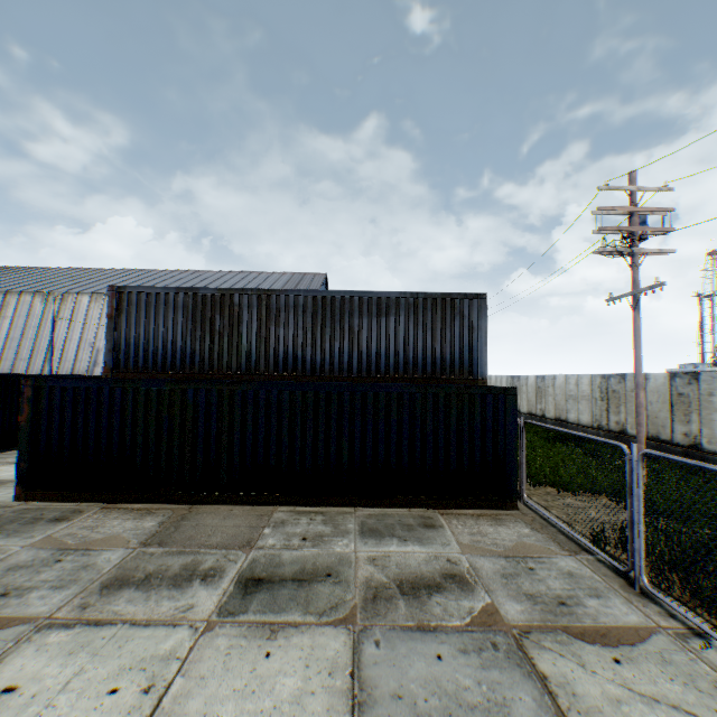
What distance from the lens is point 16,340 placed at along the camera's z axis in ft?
116

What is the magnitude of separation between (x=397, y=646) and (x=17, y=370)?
1782 inches

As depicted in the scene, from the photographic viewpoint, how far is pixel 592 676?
3869 millimetres

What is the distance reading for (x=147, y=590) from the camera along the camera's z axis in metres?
5.23

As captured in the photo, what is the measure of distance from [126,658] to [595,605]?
606cm

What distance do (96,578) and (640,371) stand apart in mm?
13935

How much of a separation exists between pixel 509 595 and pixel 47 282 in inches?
2075

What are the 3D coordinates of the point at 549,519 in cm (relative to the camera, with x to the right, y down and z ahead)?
(440, 370, 826)

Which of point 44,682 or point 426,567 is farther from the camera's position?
point 426,567

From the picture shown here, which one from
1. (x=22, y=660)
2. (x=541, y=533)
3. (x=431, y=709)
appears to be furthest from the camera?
(x=541, y=533)

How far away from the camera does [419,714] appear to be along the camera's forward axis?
3.39 meters

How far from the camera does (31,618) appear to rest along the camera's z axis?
15.1 ft

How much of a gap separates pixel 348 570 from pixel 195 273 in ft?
158

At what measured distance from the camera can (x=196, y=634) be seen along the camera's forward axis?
4.38 m

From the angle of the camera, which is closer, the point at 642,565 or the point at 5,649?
the point at 5,649

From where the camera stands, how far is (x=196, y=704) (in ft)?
11.3

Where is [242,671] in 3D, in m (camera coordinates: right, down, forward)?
(-1.24, 3.35, 3.84)

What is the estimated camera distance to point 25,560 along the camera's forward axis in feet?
19.7

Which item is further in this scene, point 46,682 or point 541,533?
point 541,533

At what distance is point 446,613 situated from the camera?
486cm

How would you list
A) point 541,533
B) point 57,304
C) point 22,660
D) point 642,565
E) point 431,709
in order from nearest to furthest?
point 431,709 < point 22,660 < point 642,565 < point 541,533 < point 57,304

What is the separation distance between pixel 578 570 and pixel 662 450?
12663 millimetres

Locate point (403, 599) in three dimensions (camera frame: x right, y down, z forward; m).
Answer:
(0.65, 3.46, 5.14)
